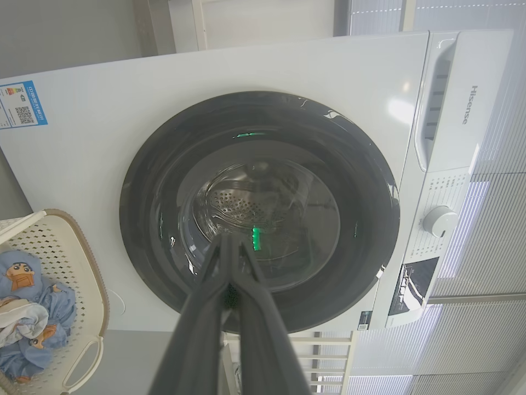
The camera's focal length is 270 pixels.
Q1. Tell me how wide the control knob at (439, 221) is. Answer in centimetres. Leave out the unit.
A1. 5.2

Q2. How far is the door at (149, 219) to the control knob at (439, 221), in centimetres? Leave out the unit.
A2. 51.0

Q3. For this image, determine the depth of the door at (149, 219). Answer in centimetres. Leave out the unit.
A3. 48.0

